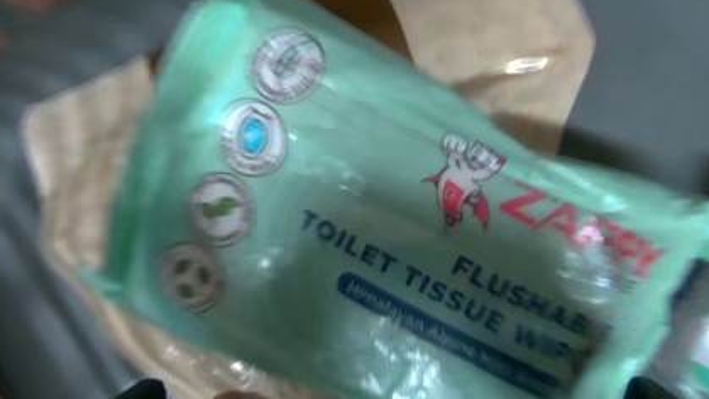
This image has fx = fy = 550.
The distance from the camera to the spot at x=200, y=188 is 107 millimeters.
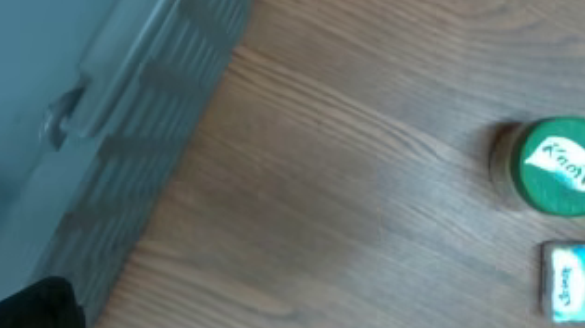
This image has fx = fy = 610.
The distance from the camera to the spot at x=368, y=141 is 465 millimeters.
